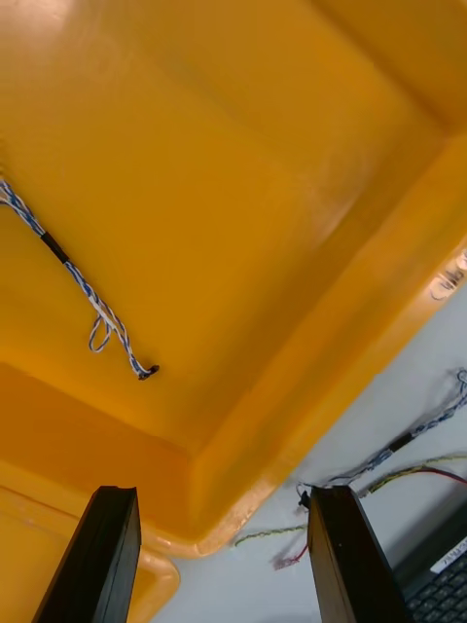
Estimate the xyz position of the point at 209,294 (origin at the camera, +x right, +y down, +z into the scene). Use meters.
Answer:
(-0.010, -0.010, 0.238)

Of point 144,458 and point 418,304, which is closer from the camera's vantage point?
point 418,304

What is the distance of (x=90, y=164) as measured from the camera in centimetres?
20.6

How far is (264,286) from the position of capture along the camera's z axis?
0.784 ft

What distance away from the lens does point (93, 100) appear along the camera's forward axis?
19.6 cm

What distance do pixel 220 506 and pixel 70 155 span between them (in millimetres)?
215

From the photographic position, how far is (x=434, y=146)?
0.215 m

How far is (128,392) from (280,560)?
0.686ft

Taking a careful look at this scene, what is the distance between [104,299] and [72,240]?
39 mm

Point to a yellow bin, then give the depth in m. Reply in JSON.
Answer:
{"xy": [243, 195], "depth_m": 0.218}

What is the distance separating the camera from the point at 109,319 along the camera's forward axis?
229 mm

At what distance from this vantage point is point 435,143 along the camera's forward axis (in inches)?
8.46

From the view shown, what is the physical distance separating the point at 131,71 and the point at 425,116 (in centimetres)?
16.0

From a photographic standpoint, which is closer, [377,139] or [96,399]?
[377,139]

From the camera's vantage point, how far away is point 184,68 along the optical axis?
194 mm

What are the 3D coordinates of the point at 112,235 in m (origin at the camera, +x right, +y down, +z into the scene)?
(-0.065, -0.044, 0.220)

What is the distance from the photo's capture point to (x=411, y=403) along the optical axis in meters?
0.281

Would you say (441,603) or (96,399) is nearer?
(96,399)
